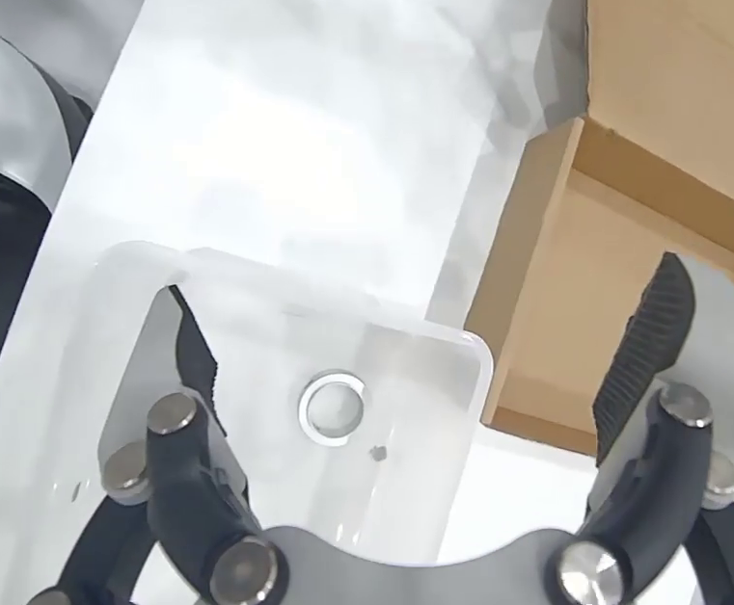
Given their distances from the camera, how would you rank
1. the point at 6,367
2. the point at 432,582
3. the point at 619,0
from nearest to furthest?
the point at 432,582
the point at 6,367
the point at 619,0

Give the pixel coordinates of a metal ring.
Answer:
[330,405]

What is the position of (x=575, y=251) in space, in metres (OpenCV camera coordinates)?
(0.169, -0.032, 0.364)

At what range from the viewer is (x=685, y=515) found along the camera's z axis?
6.5 centimetres

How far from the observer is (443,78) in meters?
0.332

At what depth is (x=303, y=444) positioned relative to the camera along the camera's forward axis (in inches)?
13.20

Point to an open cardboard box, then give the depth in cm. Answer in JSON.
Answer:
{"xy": [681, 135], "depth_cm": 31.9}

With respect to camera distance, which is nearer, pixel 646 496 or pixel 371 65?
pixel 646 496

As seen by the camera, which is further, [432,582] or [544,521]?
[544,521]

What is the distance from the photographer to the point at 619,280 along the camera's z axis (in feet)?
1.229

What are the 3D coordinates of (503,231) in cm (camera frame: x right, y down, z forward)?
(9.8, -4.4, 33.4)

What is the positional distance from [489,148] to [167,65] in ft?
0.751

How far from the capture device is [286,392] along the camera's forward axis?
0.330 m

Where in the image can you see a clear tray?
(464,355)

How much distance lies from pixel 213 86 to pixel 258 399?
20.6 cm

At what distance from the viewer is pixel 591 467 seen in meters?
0.383

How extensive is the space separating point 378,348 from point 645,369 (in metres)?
0.261

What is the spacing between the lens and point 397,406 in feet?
1.136

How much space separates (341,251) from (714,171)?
0.978 feet

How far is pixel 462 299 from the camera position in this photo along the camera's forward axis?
1.142 feet
